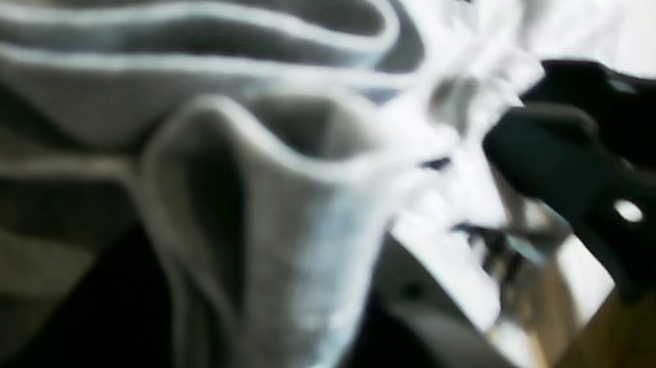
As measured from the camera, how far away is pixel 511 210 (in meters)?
0.284

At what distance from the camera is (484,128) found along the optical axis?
0.275 m

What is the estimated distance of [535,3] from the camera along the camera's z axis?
30.1 centimetres

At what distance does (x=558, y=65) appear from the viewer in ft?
0.993

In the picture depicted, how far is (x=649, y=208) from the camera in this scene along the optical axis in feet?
0.850

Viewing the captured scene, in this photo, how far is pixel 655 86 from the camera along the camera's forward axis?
0.968 feet

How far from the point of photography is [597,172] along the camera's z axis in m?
0.268

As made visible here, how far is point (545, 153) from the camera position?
0.902 ft

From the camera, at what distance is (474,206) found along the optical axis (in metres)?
0.262
